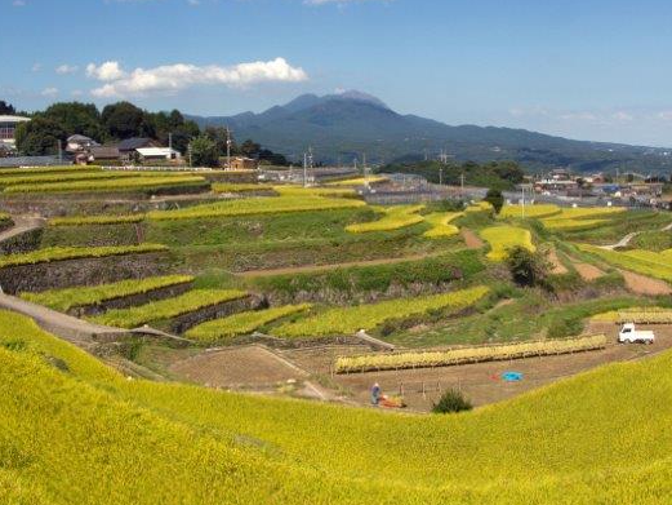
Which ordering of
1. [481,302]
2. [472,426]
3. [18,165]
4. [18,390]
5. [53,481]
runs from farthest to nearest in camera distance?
[18,165] > [481,302] > [472,426] > [18,390] > [53,481]

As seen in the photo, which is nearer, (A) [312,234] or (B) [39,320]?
(B) [39,320]

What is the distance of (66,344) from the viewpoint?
71.4ft

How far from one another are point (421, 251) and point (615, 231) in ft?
112

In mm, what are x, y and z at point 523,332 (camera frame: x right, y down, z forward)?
(7517, 3192, 33708)

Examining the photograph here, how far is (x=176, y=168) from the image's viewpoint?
238 ft

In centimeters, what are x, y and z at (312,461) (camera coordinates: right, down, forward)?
(-36, 331, 1346)

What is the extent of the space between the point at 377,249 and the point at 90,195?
16.1 meters

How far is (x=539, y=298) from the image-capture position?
40.5m

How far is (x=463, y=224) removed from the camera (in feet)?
161

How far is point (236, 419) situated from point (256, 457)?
4234 mm

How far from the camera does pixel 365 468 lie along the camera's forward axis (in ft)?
44.8

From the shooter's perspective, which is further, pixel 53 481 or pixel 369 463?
pixel 369 463

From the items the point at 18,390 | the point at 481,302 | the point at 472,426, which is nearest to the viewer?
the point at 18,390

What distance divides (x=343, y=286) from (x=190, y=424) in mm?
24270

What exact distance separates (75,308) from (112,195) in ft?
51.5

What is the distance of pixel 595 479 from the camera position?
36.4ft

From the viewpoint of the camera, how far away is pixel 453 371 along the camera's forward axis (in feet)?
87.1

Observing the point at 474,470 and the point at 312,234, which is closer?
the point at 474,470

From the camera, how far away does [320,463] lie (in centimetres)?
1367

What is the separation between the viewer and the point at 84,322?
95.0 ft

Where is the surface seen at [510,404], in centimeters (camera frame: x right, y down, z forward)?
(363, 315, 1754)

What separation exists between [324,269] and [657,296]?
1710cm
